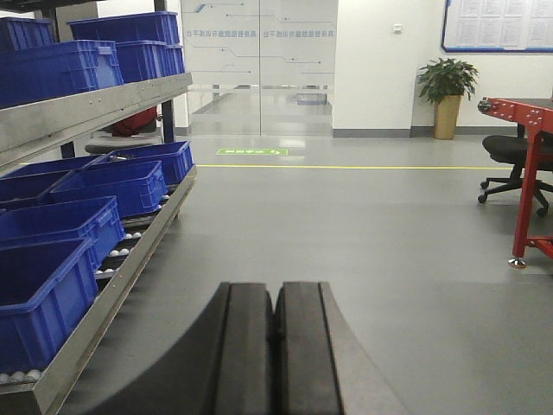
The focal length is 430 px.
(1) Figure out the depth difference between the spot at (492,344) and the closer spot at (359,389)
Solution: About 1.47 metres.
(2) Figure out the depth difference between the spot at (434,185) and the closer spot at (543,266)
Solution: About 1.28 metres.
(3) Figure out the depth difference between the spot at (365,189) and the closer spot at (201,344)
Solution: About 3.20 metres.
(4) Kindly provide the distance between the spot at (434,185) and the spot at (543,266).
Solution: The distance is about 1.34 metres.
